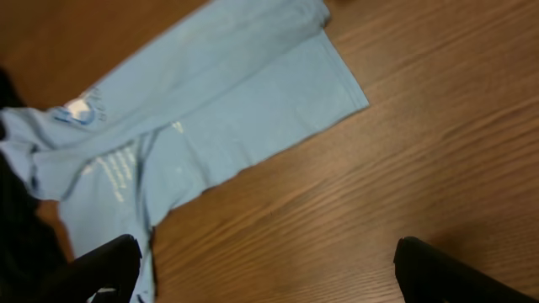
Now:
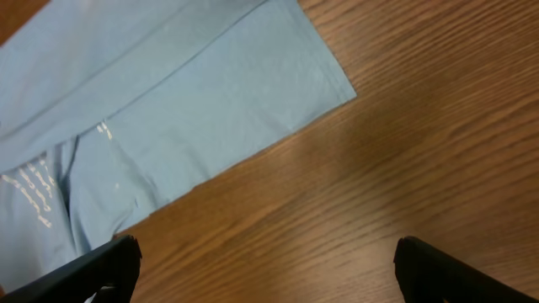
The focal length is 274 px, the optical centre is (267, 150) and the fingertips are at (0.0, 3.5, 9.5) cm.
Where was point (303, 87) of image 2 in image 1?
[329, 98]
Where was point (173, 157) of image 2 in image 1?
[225, 148]
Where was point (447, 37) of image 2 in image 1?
[439, 64]
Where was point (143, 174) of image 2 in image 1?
[201, 161]
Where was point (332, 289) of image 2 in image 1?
[344, 269]
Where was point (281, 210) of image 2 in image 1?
[306, 194]
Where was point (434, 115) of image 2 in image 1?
[430, 121]
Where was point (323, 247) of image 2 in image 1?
[338, 228]
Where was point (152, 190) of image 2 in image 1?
[206, 174]
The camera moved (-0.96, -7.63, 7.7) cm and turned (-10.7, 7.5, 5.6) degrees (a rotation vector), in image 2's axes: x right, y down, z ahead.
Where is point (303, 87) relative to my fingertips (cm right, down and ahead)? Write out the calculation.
Same point in image 1: (329, 98)
Lens distortion: small
Corrected for the turn = (329, 98) rotated by (10.7, -7.5, -5.6) degrees = (286, 40)
Shift in y = 40 - 87 = -47 px
Pixels from centre = 40 - 150 = -110 px
Depth = (focal length * move down - pixels from centre * move ahead) / shift = (274 * (-7.63) - (-110) * 7.7) / (-47) = (-2090.62 - (-847)) / (-47) = -1243.62 / (-47) = 26.5 cm
Right of the camera = (x - centre x) * depth / focal length = (303 - 267) * 26.5 / 274 = 3.5 cm
Down from the camera = (y - centre y) * depth / focal length = (87 - 150) * 26.5 / 274 = -6.1 cm
Offset = (right, down, depth) - fingertips = (3.5, -6.1, 26.5) - (0.0, 3.5, 9.5) = (3.5, -9.6, 17.0) cm
Is that point where the fingertips would close? no
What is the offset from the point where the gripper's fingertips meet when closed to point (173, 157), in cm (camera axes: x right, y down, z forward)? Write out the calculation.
Same point in image 1: (225, 148)
Lens distortion: small
Corrected for the turn = (225, 148) rotated by (10.7, -7.5, -5.6) degrees = (184, 101)
Shift in y = 101 - 157 = -56 px
Pixels from centre = 101 - 150 = -49 px
Depth = (focal length * move down - pixels from centre * move ahead) / shift = (274 * (-7.63) - (-49) * 7.7) / (-56) = (-2090.62 - (-377.3)) / (-56) = -1713.32 / (-56) = 30.6 cm
Right of the camera = (x - centre x) * depth / focal length = (173 - 267) * 30.6 / 274 = -10.5 cm
Down from the camera = (y - centre y) * depth / focal length = (157 - 150) * 30.6 / 274 = 0.8 cm
Offset = (right, down, depth) - fingertips = (-10.5, 0.8, 30.6) - (0.0, 3.5, 9.5) = (-10.5, -2.7, 21.1) cm
Is that point where the fingertips would close? no
